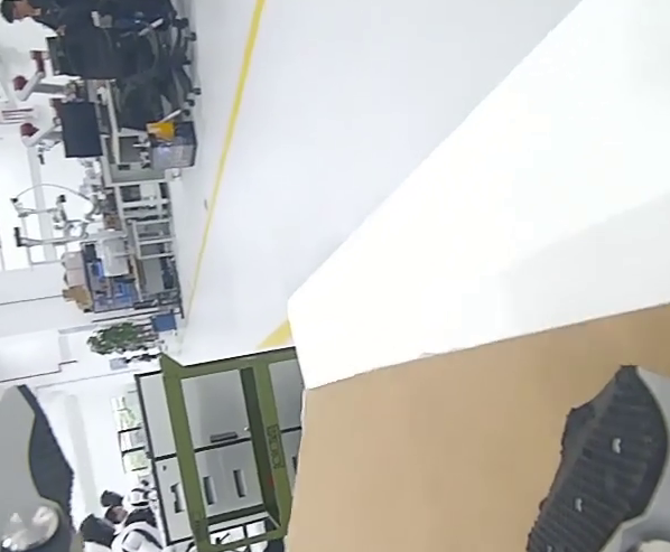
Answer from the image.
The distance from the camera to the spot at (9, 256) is 21 feet.
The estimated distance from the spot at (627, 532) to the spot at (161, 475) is 7 feet.
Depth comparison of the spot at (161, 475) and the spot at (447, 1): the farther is the spot at (161, 475).
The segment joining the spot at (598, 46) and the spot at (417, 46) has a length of 5 feet.
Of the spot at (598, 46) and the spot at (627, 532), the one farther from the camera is the spot at (598, 46).
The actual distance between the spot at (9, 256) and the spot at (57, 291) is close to 3 feet.
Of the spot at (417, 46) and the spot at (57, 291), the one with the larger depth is the spot at (57, 291).
